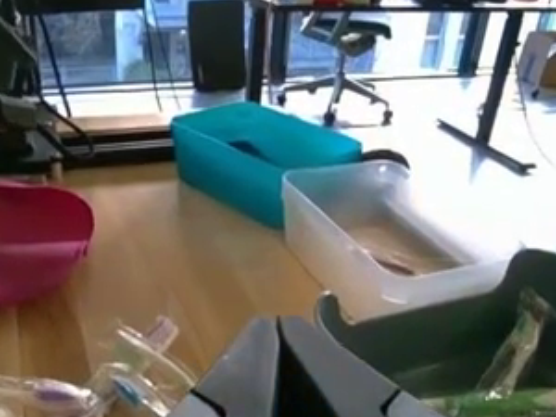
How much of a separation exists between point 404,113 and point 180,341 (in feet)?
11.373

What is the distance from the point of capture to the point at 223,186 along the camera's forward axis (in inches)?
24.38

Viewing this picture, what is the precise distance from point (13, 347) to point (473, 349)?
320 millimetres

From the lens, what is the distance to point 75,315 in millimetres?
437

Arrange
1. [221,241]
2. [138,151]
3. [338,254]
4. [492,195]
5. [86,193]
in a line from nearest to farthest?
[338,254]
[221,241]
[86,193]
[138,151]
[492,195]

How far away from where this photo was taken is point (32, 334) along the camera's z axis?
0.412 m

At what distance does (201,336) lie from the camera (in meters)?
0.431

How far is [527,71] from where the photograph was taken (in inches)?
173.37

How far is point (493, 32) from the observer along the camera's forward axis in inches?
168.80

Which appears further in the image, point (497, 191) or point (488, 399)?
point (497, 191)

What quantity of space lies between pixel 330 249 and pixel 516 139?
10.813 ft

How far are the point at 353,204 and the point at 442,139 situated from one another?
2960 mm

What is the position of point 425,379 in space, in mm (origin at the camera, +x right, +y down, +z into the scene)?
(97, 114, 405)

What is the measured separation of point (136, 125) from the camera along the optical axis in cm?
77.6

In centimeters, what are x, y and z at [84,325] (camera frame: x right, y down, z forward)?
(-14.2, 8.6, 42.7)

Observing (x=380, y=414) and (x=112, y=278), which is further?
(x=112, y=278)

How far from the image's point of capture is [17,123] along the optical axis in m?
0.370

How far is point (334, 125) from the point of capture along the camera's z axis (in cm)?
350.5

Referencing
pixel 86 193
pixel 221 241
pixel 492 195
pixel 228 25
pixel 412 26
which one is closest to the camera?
pixel 221 241

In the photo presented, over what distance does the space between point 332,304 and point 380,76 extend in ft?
12.949

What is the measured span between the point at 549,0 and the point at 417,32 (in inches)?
51.96

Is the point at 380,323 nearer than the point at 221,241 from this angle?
Yes

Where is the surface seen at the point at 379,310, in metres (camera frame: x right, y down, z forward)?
(0.070, 0.072, 0.428)
